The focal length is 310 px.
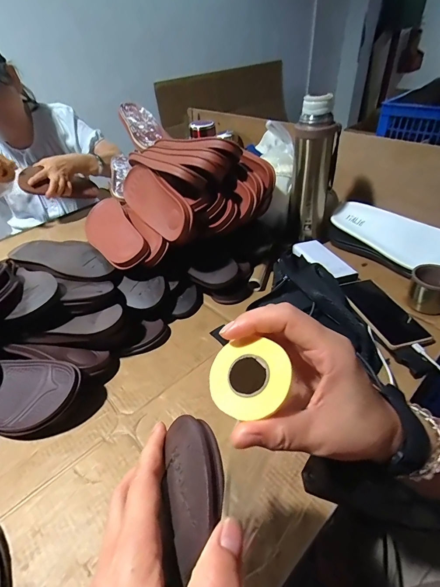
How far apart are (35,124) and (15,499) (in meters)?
1.06

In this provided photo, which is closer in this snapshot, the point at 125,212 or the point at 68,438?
the point at 68,438

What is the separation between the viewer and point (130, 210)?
0.64m

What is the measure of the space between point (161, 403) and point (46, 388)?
0.538 ft

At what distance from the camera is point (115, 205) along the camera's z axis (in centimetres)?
65.2

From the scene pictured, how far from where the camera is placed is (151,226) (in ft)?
1.85

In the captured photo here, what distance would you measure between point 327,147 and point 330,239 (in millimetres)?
203

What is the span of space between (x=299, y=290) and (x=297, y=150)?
31.9 cm

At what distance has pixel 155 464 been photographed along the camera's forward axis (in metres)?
0.20

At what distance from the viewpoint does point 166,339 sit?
54.6 centimetres

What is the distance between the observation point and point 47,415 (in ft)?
1.36

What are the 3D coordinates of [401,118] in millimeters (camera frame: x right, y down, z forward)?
(833, -805, 1415)

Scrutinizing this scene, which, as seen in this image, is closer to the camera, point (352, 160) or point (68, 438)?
point (68, 438)

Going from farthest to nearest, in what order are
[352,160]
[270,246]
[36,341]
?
1. [352,160]
2. [270,246]
3. [36,341]

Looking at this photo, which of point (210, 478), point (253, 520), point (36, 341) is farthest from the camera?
point (36, 341)

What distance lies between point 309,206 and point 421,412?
0.53 m

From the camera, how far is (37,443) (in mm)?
421

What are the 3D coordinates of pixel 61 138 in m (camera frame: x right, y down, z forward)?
(-0.525, -0.512, 1.020)

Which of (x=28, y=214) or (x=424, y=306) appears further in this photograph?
(x=28, y=214)

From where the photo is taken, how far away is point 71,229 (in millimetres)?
919

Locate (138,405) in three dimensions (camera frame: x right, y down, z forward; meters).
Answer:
(-0.120, 0.165, 0.453)

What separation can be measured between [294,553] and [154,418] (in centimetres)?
22.6

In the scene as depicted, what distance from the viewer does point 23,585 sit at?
312mm
